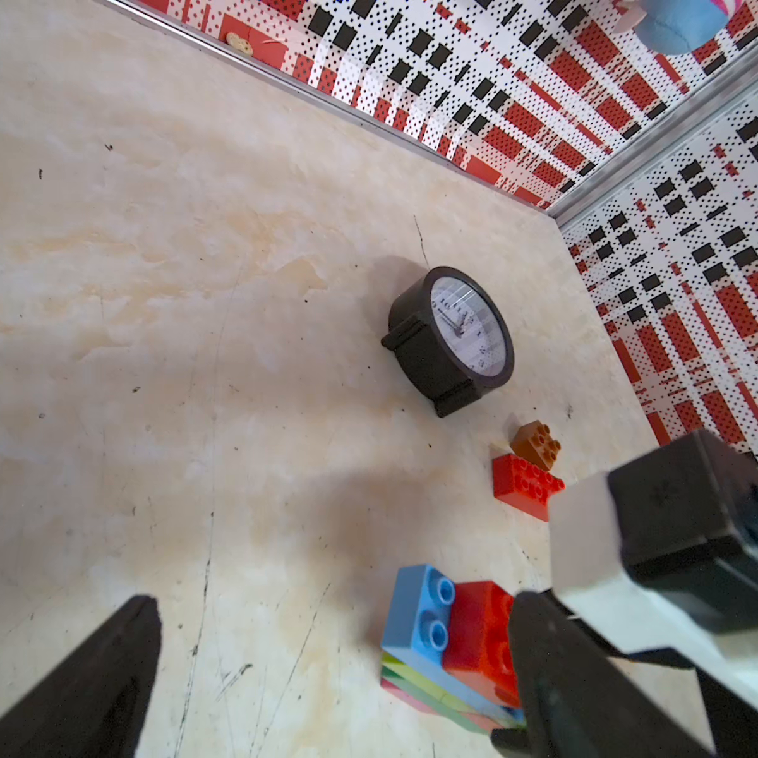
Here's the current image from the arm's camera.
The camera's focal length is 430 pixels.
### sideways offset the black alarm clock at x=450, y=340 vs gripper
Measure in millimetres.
right: 95

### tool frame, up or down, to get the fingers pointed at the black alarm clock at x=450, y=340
down

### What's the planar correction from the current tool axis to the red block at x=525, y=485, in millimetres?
right: 151; down: 134

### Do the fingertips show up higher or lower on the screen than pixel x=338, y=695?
higher

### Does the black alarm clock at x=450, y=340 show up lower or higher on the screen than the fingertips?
higher

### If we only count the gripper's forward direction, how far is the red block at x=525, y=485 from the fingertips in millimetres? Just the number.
198

